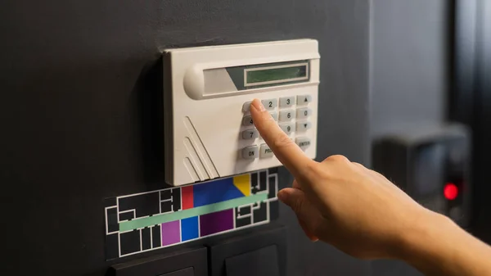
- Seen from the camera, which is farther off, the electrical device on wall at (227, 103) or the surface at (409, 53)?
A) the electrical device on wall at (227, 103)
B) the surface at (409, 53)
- B) the surface at (409, 53)
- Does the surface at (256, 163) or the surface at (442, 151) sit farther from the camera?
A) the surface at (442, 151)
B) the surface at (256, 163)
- A) the surface at (442, 151)
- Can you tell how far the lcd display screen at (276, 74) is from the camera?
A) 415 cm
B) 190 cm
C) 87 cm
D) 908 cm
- C) 87 cm
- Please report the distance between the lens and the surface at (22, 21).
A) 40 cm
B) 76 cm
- B) 76 cm
